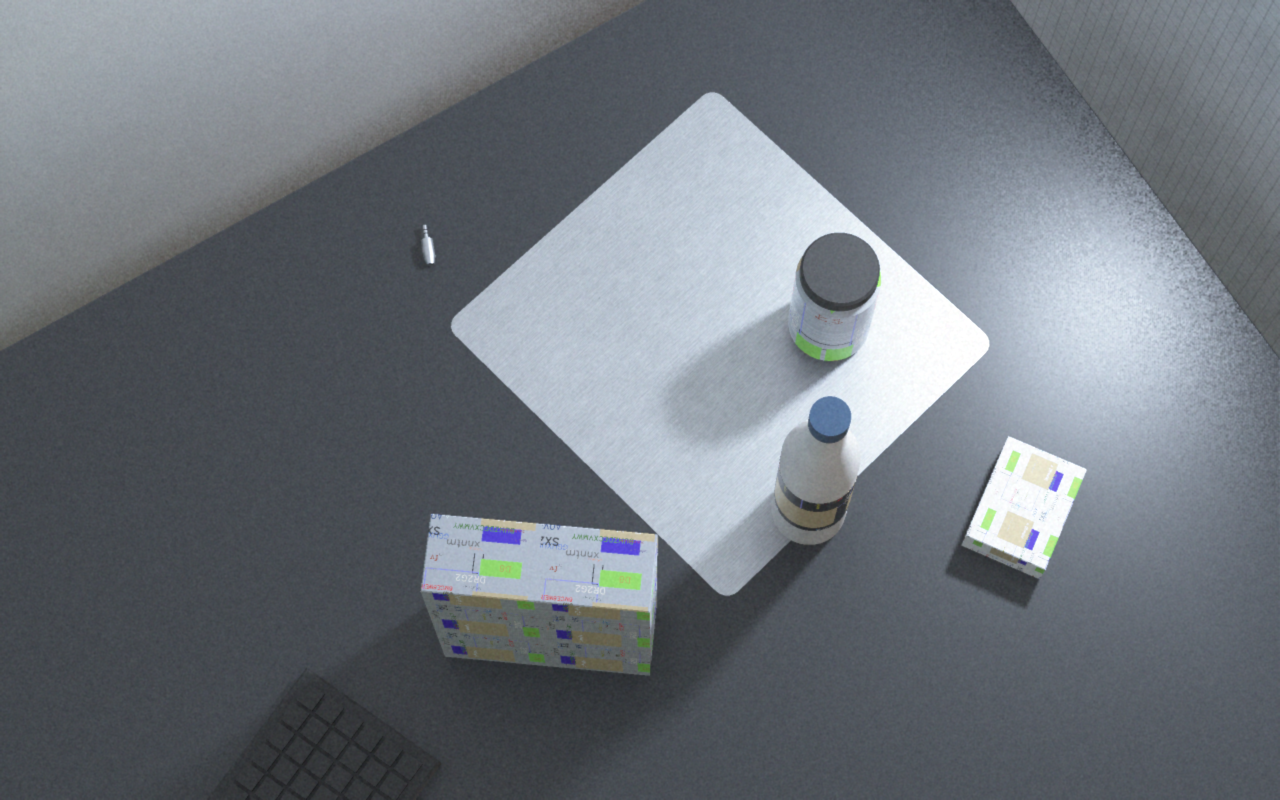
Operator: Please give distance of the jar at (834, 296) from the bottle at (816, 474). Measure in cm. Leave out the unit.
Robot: 16
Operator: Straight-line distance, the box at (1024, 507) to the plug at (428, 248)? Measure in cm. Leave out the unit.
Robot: 53
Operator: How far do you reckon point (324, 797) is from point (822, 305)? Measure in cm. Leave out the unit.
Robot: 54
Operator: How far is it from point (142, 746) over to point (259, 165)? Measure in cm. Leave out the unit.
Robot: 81
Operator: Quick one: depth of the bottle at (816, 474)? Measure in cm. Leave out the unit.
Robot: 167
